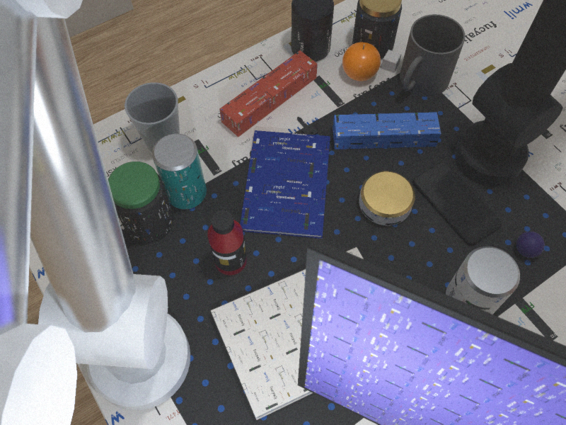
Please tell me the depth of the cup seen at (x=153, y=110) as seen from the camera. Roughly is fine. Don't use digits. Ninety-nine centimetres
I need the actual distance from the key seen at (x=307, y=127) to the cube seen at (x=391, y=61), not the on-screen one. Roughly is fine. Don't use digits. Twenty centimetres
Report the depth value at the cube seen at (x=391, y=61). Roughly is fine. Don't use digits. One hundred seven centimetres
How far back from the lens is the book seen at (x=286, y=184)? Roughly is fine. Don't use digits. Ninety-six centimetres
Report the depth value at the key seen at (x=307, y=127). Roughly is fine. Don't use digits. One hundred two centimetres
